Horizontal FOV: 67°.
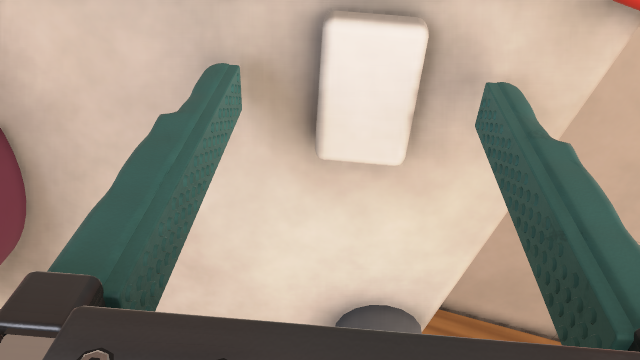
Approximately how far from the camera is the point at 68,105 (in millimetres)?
195

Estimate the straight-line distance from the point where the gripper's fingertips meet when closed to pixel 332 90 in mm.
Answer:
10

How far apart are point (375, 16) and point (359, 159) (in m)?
0.052

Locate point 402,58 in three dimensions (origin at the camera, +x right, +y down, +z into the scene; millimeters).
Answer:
(27, -40, 160)

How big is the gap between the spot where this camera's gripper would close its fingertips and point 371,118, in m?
0.011

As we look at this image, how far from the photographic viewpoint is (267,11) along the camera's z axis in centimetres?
16.8

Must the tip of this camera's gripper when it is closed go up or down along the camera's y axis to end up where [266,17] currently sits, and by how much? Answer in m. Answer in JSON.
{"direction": "up", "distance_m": 0.028}

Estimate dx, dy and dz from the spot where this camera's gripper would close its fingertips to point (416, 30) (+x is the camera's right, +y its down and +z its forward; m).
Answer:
(0.017, -0.019, -0.010)

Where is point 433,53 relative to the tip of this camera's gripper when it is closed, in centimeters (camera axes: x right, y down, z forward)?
(2.7, -1.6, 0.7)

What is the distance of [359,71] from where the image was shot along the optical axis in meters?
0.163

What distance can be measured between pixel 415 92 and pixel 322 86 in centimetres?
3.2

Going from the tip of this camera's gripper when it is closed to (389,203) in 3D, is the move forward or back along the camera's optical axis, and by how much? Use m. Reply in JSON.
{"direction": "forward", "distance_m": 0.047}

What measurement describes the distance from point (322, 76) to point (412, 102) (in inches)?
1.29

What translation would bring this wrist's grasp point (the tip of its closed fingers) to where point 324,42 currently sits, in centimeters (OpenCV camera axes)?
(-1.2, -1.7, -0.5)

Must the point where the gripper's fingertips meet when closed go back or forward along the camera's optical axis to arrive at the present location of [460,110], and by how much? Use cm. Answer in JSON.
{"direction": "forward", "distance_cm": 1.9}

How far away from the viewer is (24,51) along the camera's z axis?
18.2 centimetres

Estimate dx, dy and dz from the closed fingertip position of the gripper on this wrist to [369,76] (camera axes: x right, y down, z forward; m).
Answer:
(0.003, -0.006, -0.001)

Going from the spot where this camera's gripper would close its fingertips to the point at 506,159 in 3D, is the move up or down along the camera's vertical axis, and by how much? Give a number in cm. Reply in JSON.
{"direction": "down", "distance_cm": 2.3}

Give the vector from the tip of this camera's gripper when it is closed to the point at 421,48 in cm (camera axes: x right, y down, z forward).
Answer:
(2.0, -1.4, -0.7)

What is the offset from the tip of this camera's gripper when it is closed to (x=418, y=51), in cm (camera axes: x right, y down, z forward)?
(1.9, -1.3, -0.7)
